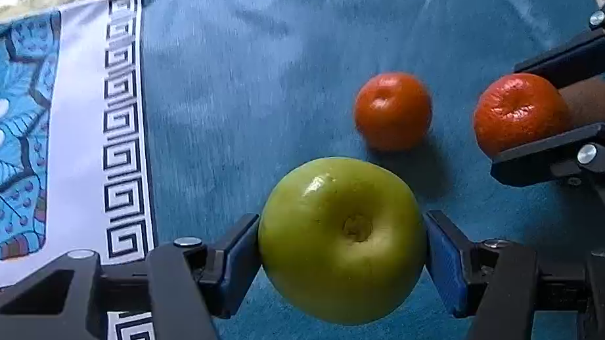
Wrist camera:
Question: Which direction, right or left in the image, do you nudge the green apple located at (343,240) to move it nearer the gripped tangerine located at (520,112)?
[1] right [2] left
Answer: 1

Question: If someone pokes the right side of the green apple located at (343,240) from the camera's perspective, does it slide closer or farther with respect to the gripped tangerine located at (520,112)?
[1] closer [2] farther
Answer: 2

